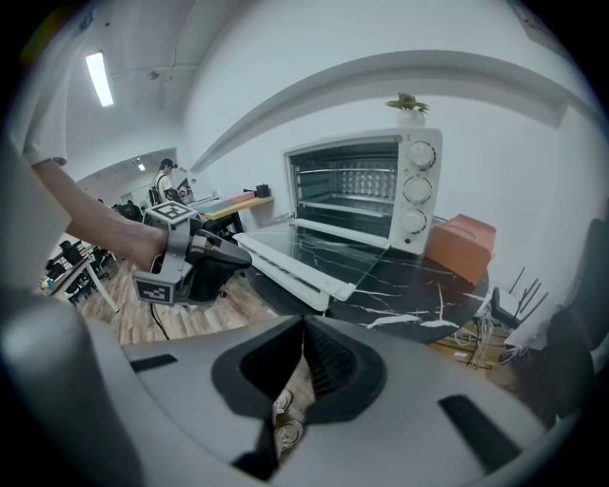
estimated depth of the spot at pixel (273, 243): 17 inches.
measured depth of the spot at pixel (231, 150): 57 inches.
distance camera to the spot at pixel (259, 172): 52 inches.
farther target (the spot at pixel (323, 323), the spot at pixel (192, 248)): The spot at pixel (192, 248).
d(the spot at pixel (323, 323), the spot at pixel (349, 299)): 6 inches.
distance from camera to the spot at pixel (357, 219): 14 inches.
